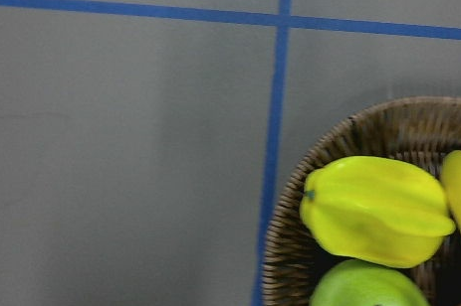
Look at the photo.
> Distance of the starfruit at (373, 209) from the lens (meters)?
The starfruit at (373, 209) sits about 0.27 m away.
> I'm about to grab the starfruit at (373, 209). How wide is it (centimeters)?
6 cm
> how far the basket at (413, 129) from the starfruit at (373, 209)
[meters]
Somewhere around 0.09 m.
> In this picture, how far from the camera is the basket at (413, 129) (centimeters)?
Roughly 34 cm.
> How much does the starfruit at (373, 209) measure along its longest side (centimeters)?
Estimated 9 cm.
